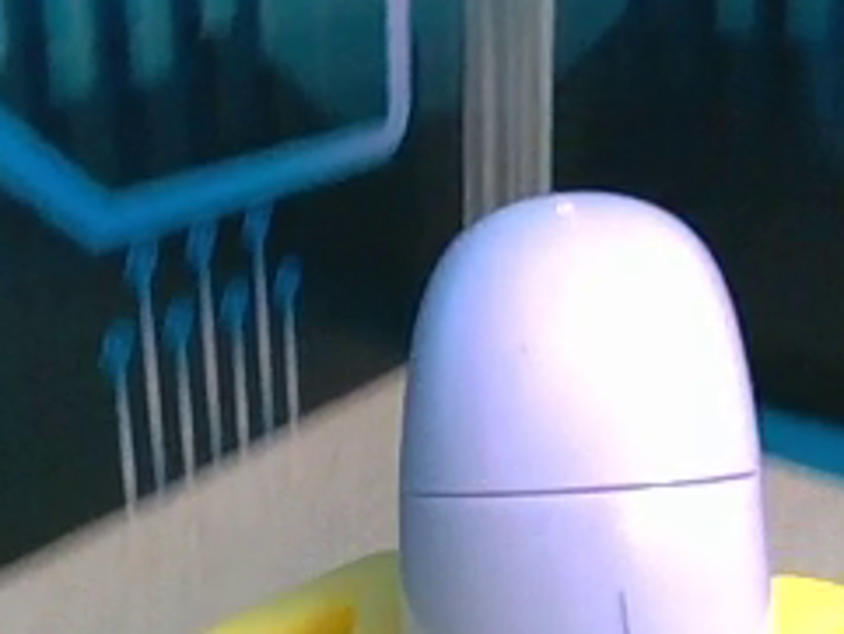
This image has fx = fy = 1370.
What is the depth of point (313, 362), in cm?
75.5
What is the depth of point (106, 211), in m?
0.63
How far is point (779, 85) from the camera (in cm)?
75.2
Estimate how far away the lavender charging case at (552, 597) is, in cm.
7.1
